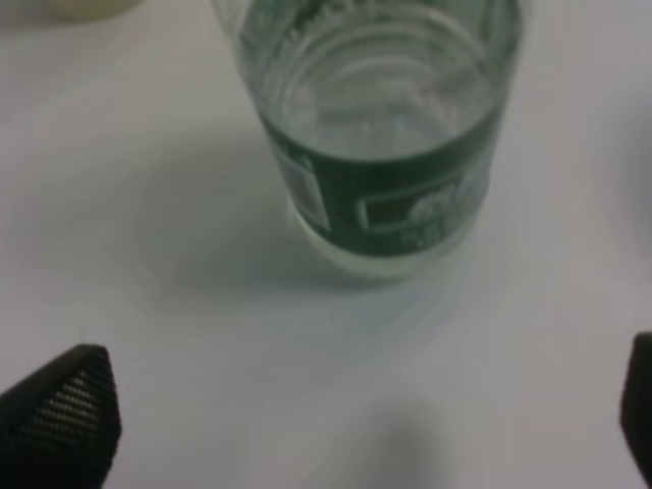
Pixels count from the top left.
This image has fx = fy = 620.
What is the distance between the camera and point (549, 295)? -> Around 17.4 centimetres.
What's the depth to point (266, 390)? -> Around 17.0 centimetres.
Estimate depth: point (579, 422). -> Around 16.0 centimetres.
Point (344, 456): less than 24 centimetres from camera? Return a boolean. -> True
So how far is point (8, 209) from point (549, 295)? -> Around 17.1 centimetres.
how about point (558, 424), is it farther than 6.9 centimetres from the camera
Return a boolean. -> True
